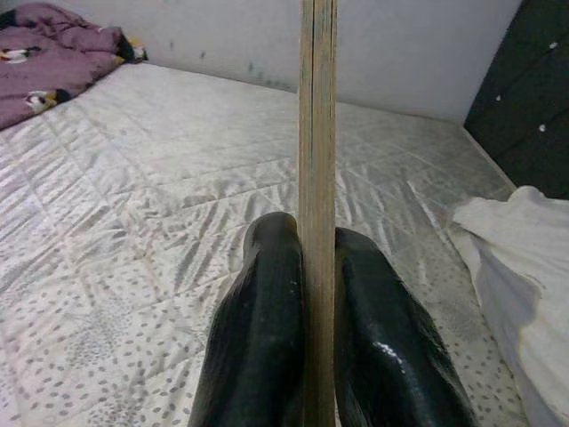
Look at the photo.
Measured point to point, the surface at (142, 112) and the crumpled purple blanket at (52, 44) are fifty-two centimetres apart.
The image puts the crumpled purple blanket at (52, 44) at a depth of one hundred twenty-four centimetres.
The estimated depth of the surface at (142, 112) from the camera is one hundred four centimetres.
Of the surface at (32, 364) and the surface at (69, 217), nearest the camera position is the surface at (32, 364).
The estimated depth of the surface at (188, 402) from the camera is forty-two centimetres.
